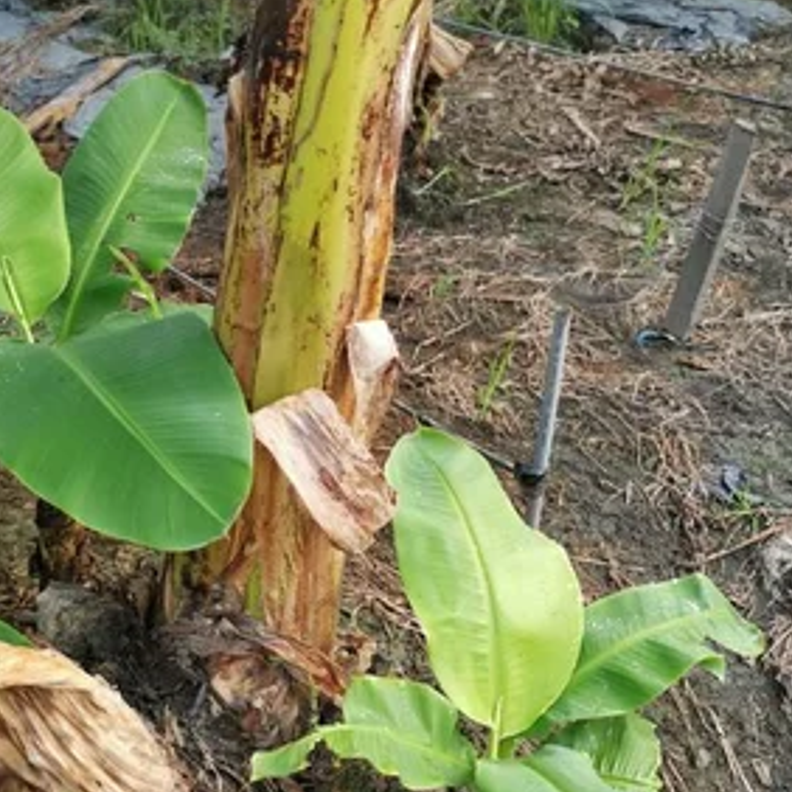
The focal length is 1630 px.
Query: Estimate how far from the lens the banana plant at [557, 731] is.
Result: Its depth is about 1.42 m.
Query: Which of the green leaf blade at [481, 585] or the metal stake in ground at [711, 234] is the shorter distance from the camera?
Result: The green leaf blade is the nearer one.
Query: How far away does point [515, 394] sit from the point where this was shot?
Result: 2.16 m or so.
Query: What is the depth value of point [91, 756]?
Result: 1.23 m, roughly.
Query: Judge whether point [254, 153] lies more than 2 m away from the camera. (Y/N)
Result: N
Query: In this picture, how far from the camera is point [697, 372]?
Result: Point [697, 372] sits about 2.21 m away.
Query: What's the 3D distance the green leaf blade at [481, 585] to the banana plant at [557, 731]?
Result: It's about 0.18 m.
